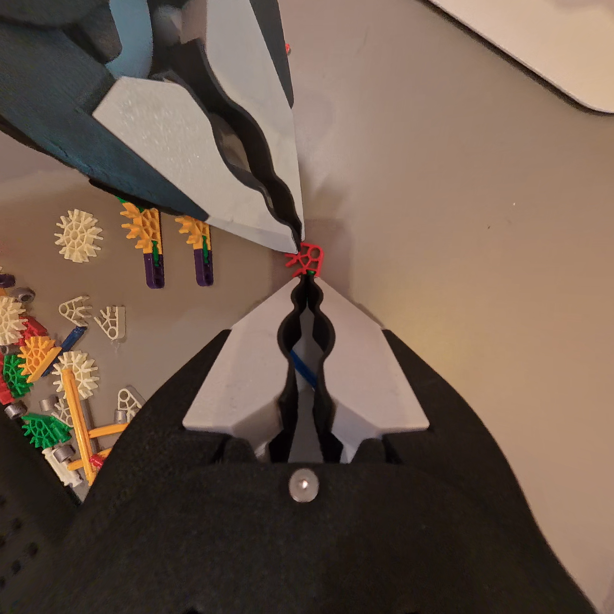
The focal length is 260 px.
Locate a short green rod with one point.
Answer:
(310,272)

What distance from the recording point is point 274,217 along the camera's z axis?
12.1 centimetres

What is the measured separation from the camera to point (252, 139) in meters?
0.11

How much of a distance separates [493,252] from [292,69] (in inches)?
6.29

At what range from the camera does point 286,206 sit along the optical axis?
13.0 cm

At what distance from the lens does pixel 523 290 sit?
0.14m

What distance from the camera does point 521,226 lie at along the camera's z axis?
13.4 centimetres

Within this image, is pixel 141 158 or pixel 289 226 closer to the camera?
pixel 141 158

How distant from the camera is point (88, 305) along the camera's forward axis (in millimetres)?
196

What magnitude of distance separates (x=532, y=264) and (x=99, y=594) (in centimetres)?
18.7

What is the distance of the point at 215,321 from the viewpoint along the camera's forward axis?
17.4cm

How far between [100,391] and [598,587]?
322 mm

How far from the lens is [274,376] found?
7.7 centimetres

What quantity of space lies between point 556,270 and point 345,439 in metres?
0.14

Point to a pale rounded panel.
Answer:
[531, 43]

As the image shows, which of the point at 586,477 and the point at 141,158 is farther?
the point at 586,477

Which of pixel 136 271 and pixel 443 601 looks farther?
pixel 136 271

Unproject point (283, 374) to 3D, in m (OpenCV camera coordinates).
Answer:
(-0.007, 0.020, 0.078)

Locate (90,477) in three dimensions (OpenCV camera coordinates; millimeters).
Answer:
(-156, 123, 186)
